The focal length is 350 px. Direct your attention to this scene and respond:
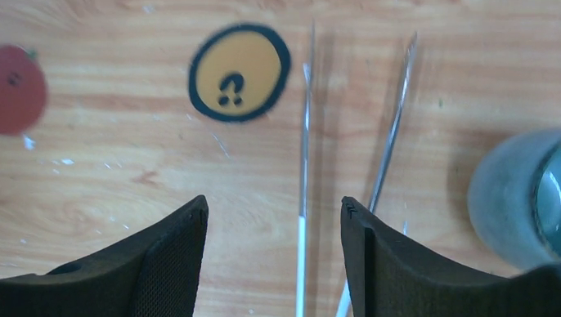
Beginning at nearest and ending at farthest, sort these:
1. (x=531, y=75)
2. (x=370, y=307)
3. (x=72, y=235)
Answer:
(x=370, y=307) < (x=531, y=75) < (x=72, y=235)

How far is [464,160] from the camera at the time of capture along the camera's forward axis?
26.9 cm

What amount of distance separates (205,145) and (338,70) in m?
0.127

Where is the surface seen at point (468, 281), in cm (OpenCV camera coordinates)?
(3.4, 2.2, 6.2)

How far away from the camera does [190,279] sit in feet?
0.392

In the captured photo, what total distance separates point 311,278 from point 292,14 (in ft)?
0.714

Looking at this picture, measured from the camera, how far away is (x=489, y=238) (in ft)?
0.735

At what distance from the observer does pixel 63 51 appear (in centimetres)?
32.1

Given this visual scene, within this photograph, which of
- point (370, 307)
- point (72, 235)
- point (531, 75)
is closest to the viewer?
point (370, 307)

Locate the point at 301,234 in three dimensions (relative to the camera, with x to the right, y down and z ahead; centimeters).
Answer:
(1.7, 6.1, 27.8)

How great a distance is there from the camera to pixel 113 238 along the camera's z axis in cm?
29.9

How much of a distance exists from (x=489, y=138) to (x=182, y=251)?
0.253 m

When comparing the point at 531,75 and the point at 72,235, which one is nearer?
the point at 531,75

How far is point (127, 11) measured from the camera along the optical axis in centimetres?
31.6

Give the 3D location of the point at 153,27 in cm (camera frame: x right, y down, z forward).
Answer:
(-11.2, -11.6, 31.2)

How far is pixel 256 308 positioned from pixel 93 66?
0.252 metres

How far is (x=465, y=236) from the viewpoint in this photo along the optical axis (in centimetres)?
26.4

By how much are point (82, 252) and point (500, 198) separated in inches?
12.56

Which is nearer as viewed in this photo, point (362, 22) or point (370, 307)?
point (370, 307)

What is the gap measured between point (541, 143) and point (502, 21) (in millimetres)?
132

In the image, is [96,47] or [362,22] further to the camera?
[96,47]

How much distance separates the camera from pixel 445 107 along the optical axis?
0.274 m

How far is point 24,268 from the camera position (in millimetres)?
306
